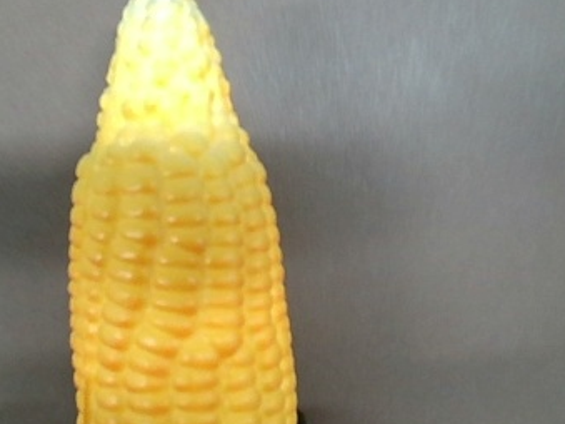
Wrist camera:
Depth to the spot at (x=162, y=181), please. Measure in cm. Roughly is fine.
12 cm
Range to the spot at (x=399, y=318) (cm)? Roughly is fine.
16 cm
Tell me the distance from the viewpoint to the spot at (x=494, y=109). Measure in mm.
154 mm
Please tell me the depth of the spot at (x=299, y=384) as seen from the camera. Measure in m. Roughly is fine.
0.16 m
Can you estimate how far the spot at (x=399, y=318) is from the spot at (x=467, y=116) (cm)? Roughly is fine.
5 cm
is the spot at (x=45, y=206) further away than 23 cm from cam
no
